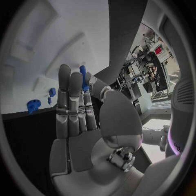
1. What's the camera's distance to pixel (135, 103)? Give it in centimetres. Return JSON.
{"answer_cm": 302.5}
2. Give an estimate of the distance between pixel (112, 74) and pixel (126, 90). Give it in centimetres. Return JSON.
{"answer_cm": 110.2}
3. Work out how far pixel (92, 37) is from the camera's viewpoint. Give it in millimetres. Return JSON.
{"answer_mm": 82}
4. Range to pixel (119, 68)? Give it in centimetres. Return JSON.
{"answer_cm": 31.1}
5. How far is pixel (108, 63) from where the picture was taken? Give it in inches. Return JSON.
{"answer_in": 7.7}
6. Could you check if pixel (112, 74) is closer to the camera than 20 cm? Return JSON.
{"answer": false}
